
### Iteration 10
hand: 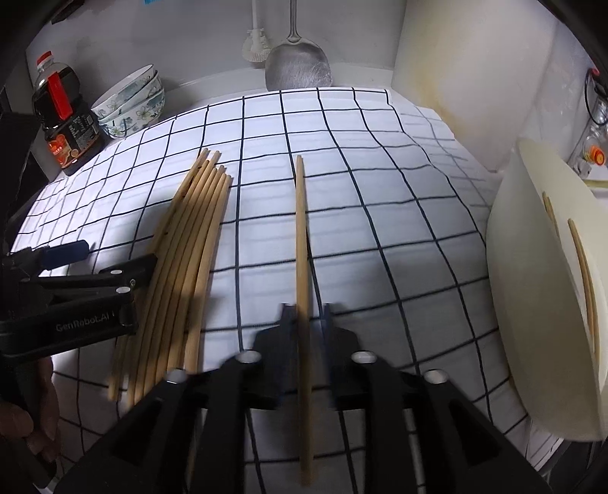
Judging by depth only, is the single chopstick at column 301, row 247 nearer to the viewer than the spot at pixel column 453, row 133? Yes.
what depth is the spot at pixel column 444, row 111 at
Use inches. Seen from the camera, the spot at pixel column 444, row 111 lies at a depth of 9.8 inches.
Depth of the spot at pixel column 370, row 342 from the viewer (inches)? The spot at pixel column 370, row 342 lies at roughly 4.7 inches from the camera.
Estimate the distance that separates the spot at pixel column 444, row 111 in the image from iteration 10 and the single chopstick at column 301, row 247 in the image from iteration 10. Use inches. The distance of the spot at pixel column 444, row 111 in the image from iteration 10 from the single chopstick at column 301, row 247 in the image from iteration 10 is about 12.2 inches.

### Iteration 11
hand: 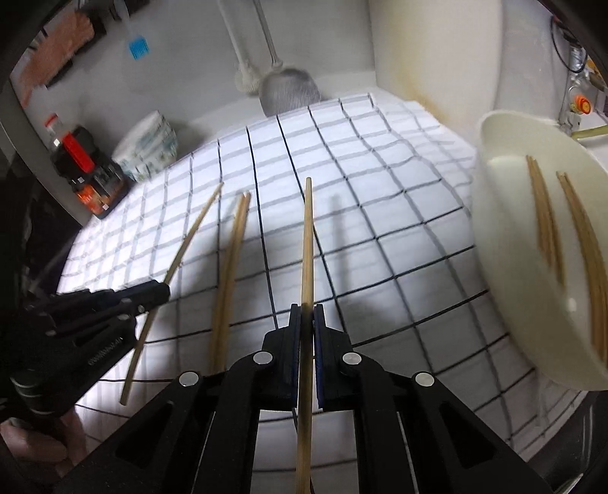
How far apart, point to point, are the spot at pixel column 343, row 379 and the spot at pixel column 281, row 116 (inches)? The real-world distance between the spot at pixel column 343, row 379 and the spot at pixel column 281, row 116 is approximately 13.3 inches.
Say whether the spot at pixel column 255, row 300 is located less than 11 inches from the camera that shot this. Yes.
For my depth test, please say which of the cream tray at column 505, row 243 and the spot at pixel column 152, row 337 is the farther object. In this photo, of the cream tray at column 505, row 243 and the spot at pixel column 152, row 337, the more distant one is the spot at pixel column 152, row 337.
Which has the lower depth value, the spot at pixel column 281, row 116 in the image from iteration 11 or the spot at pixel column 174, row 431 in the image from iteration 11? Between the spot at pixel column 281, row 116 in the image from iteration 11 and the spot at pixel column 174, row 431 in the image from iteration 11, the one more in the foreground is the spot at pixel column 174, row 431 in the image from iteration 11.
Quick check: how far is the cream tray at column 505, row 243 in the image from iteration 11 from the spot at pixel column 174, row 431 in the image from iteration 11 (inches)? The Euclidean distance from the cream tray at column 505, row 243 in the image from iteration 11 to the spot at pixel column 174, row 431 in the image from iteration 11 measures 6.7 inches.
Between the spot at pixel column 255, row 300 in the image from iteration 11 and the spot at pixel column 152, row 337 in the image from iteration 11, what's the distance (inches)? The spot at pixel column 152, row 337 in the image from iteration 11 lies at a distance from the spot at pixel column 255, row 300 in the image from iteration 11 of about 4.6 inches.
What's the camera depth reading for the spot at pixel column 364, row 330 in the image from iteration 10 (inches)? From the lens, the spot at pixel column 364, row 330 in the image from iteration 10 is about 4.9 inches away.
